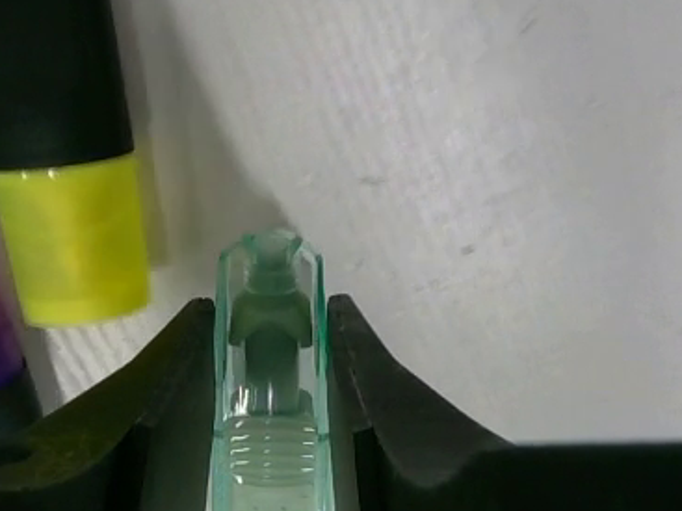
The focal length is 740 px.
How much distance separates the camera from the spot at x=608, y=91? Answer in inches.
roughly 6.1 inches

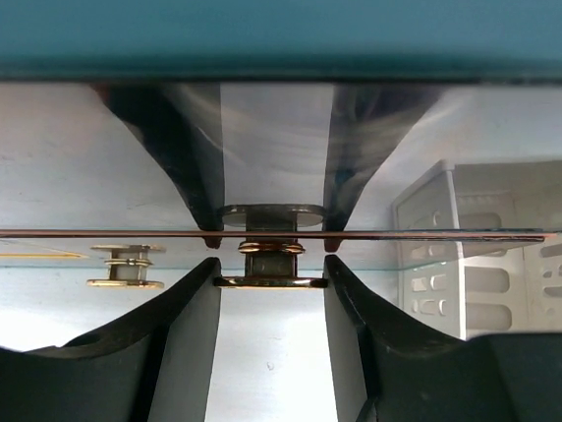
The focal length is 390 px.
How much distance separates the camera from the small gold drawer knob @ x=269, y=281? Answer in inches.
roughly 5.2 inches

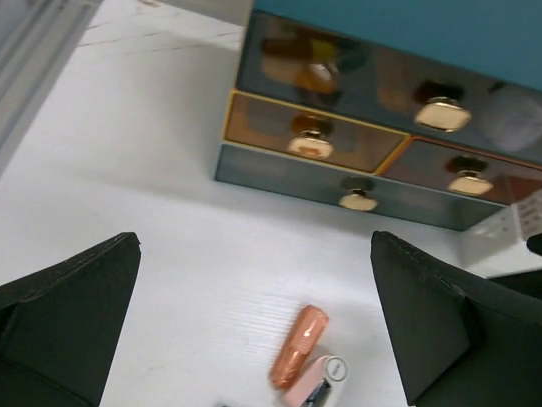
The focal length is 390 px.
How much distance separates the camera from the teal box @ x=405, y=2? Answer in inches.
roughly 11.9 inches

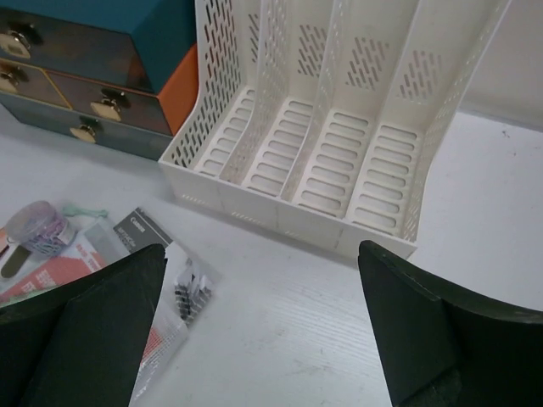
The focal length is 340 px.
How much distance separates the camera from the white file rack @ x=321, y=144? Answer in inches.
roughly 21.1 inches

